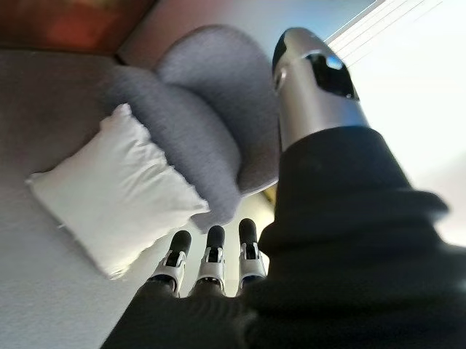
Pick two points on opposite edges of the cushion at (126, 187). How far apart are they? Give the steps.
Physical size ≈ 31.9 cm
Edges: (71, 232), (164, 157)
Apparent size = √((164 − 71)² + (232 − 157)²) = 119 px
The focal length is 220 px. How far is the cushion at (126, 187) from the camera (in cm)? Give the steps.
Depth = focal length × physical size ÷ apparent size = 220 × 31.9 ÷ 119 = 59.0 cm
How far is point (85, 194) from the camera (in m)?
0.59
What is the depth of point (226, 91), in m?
1.09
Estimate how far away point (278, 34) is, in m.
1.17
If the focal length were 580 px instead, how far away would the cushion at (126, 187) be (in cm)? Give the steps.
Depth = focal length × physical size ÷ apparent size = 580 × 31.9 ÷ 119 = 155.5 cm
